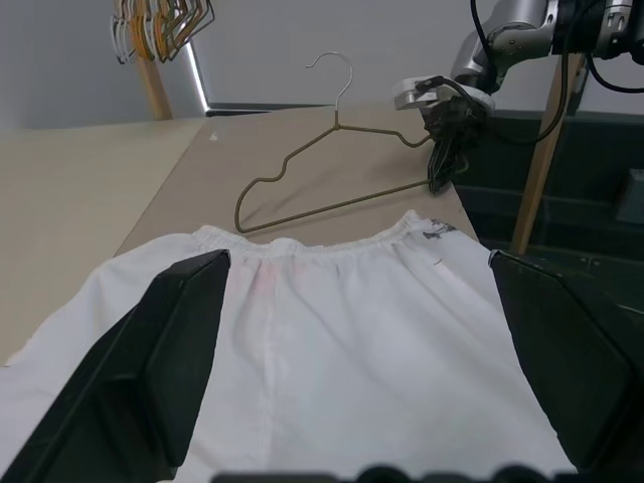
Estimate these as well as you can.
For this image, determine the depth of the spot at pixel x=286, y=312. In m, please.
0.31 m
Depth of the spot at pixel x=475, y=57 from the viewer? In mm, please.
435 mm
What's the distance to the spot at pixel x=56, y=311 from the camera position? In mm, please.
336 mm
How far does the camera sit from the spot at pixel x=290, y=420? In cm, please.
25 cm
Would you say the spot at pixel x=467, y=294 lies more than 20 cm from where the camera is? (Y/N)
Y
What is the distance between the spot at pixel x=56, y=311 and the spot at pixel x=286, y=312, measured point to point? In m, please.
0.20 m
